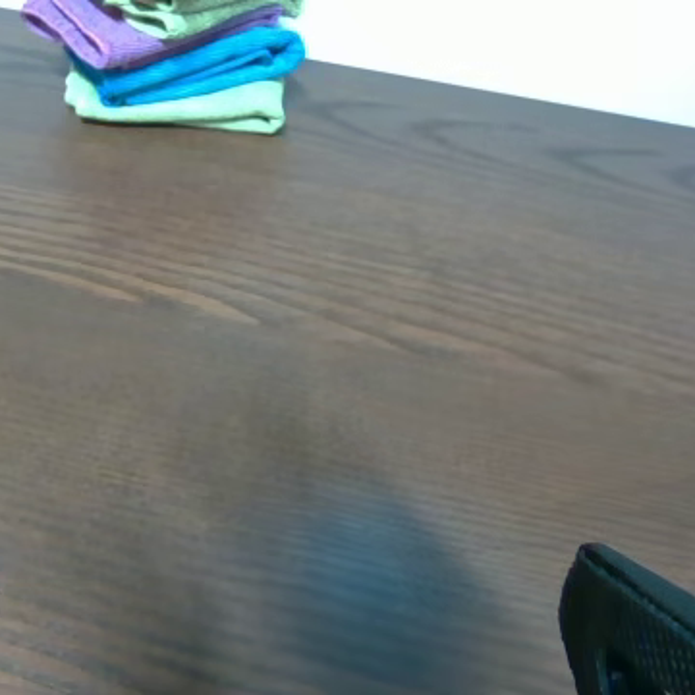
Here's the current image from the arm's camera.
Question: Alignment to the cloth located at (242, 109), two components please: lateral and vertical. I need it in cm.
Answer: 2.2 to the left / 2.9 up

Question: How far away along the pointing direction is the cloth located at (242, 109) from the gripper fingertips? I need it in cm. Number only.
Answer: 40.4

